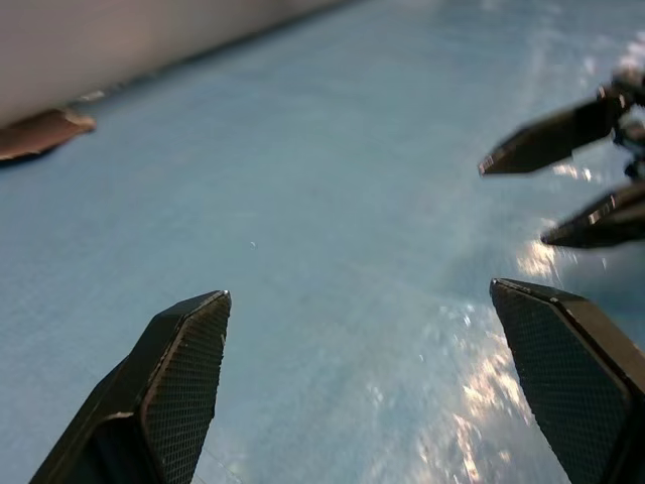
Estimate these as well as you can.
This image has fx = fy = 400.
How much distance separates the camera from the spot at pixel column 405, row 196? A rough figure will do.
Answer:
About 32 centimetres.
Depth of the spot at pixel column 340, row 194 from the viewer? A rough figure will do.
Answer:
About 32 centimetres.
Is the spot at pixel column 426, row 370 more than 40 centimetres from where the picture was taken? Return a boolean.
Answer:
False
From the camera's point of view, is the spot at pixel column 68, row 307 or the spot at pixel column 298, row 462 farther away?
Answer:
The spot at pixel column 68, row 307.
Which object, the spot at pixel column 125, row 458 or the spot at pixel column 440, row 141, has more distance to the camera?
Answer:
The spot at pixel column 440, row 141.
